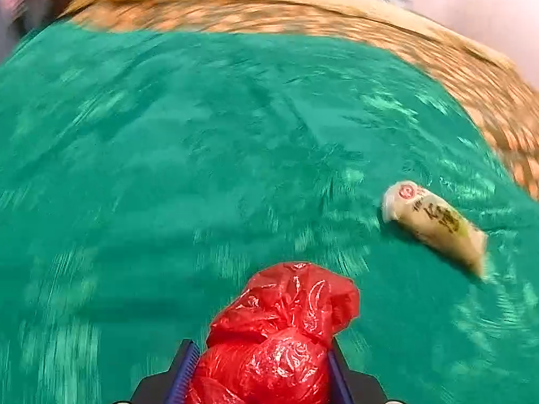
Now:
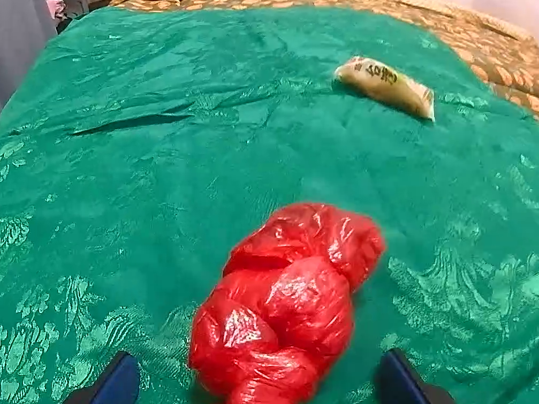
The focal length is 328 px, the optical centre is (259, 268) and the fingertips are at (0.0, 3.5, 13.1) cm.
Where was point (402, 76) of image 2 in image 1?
[463, 222]
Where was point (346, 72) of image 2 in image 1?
[402, 211]
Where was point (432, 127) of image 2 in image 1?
[481, 286]
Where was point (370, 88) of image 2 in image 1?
[424, 232]
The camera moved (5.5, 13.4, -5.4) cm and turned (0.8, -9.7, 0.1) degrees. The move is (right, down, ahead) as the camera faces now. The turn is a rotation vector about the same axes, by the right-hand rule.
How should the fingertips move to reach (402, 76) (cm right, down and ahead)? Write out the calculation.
Match in image 1: (463, 222)
Lens distortion: large, but it has little effect on this depth
With the camera's turn undone = (463, 222) rotated by (-0.8, 9.7, -0.1) degrees = (549, 220)
Parallax in x = 549 − 402 = 147 px
Pixels from centre = 549 − 259 = 290 px
Depth = (focal length × move right − pixels from centre × move ahead) ÷ parallax = (328 × 5.5 − 290 × (-5.4)) ÷ 147 = (1804 − (-1566)) ÷ 147 = 3370 ÷ 147 = 22.9 cm
Right of the camera ≈ 12.4 cm
Down from the camera ≈ -16.7 cm
Offset = (right, down, depth) − fingertips = (12.4, -16.7, 22.9) − (0.0, 3.5, 13.1) = (12.4, -20.2, 9.8) cm
Would closing now pinch that exact spot? no
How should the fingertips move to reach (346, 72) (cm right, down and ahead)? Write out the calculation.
Match in image 1: (402, 211)
Lens distortion: too large to triangulate
Estimated depth ≈ 24.0 cm
Right of the camera ≈ 7.5 cm
Down from the camera ≈ -17.0 cm
Offset = (right, down, depth) − fingertips = (7.5, -17.0, 24.0) − (0.0, 3.5, 13.1) = (7.5, -20.5, 10.9) cm
Would closing now pinch that exact spot? no
